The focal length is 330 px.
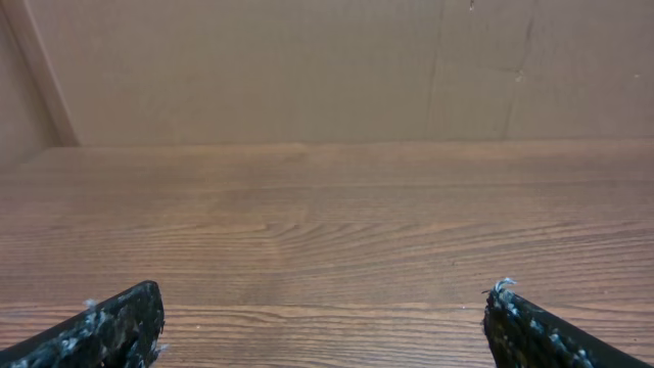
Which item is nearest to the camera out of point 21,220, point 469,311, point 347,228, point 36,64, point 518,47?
point 469,311

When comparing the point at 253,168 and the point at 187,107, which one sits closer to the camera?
the point at 253,168

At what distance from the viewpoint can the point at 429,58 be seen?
0.55 meters

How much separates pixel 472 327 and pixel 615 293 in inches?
5.70

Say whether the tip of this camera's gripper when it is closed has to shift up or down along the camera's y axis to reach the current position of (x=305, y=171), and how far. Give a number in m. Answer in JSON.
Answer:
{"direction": "up", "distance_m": 0.055}

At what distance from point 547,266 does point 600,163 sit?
30.3 cm

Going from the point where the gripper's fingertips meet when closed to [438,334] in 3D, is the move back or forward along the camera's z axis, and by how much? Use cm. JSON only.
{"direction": "forward", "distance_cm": 17.4}

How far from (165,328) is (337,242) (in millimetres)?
184

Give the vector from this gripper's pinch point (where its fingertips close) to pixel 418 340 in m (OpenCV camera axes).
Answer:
(0.073, 0.092, 0.171)

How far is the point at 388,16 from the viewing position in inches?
20.50

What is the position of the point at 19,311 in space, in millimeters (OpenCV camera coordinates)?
(-285, 117, 304)

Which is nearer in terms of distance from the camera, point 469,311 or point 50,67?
point 469,311

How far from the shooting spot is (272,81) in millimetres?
574

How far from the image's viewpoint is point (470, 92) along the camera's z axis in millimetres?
575

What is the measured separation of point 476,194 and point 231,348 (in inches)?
13.93

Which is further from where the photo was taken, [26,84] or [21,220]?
[26,84]

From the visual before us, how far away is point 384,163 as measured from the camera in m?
0.54

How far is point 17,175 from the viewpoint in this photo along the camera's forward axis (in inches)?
21.29

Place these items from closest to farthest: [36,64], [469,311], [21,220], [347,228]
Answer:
[469,311]
[347,228]
[21,220]
[36,64]

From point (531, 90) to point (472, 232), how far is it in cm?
34.4

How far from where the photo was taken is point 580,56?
0.54 m

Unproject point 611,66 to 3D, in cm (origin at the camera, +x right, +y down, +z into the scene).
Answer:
(47.2, -19.6, 54.8)

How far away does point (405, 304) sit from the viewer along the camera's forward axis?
29.7 centimetres

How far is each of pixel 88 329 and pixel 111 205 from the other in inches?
18.06

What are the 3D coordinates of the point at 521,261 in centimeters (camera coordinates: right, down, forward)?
(19.8, 7.8, 33.8)

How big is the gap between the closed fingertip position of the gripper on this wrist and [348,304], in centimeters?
21.8

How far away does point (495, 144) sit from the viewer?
58.6 cm
